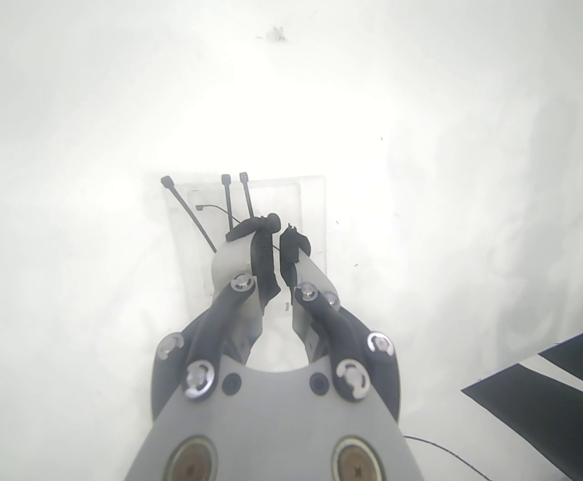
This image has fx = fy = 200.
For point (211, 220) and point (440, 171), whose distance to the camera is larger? point (440, 171)
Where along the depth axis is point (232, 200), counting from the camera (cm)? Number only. 15.8
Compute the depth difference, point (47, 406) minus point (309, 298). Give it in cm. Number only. 7.6
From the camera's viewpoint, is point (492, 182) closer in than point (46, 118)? No.
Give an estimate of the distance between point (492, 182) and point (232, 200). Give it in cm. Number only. 25.9
